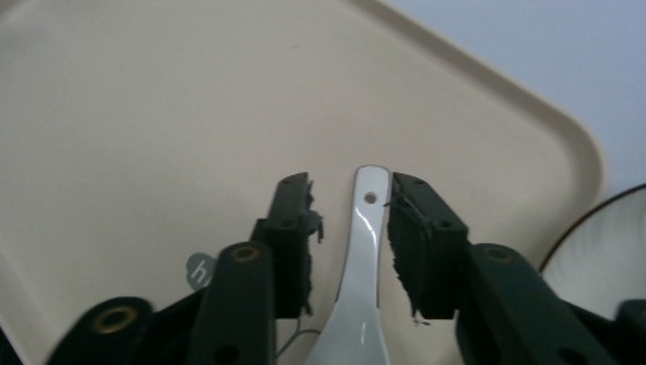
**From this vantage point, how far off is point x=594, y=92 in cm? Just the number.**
17.9

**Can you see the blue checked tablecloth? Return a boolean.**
false

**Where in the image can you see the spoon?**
x=363, y=251

